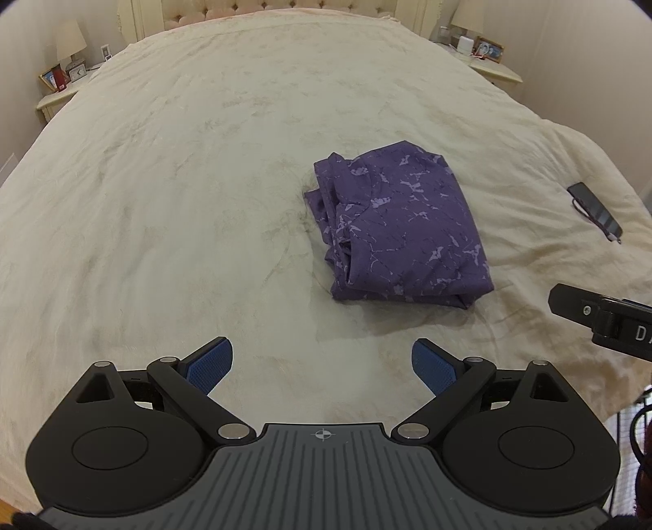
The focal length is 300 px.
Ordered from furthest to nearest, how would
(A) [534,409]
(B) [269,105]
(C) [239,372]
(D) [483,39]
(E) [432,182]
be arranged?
(D) [483,39] > (B) [269,105] > (E) [432,182] > (C) [239,372] > (A) [534,409]

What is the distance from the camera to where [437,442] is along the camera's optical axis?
0.201 feet

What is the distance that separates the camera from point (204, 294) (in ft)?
1.14

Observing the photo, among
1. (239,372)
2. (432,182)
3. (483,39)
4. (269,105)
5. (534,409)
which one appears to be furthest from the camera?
(483,39)

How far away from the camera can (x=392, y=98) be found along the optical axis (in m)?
0.63

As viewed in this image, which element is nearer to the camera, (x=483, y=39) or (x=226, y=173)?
(x=226, y=173)

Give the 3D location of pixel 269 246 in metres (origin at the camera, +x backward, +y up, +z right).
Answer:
(-0.397, 0.037, -0.083)

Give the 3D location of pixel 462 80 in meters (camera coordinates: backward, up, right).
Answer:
(-0.735, 0.601, 0.405)

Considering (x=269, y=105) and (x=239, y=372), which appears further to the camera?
(x=269, y=105)

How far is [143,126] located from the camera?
541 millimetres

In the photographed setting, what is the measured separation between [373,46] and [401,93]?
0.40 meters

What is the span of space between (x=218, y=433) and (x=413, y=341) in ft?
0.98

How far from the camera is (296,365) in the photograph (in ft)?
1.02

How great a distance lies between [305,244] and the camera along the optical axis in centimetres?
40.3

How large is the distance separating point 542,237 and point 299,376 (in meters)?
0.41

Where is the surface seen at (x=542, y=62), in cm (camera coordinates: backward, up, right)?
(-107.1, 119.6, 118.6)

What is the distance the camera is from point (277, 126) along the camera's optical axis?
21.87 inches

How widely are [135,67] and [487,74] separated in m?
1.55

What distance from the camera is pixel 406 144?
0.45 m

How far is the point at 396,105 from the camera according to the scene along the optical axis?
614 millimetres

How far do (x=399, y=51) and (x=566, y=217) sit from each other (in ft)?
2.74

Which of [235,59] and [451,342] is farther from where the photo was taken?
[235,59]

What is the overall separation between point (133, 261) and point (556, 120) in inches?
77.68
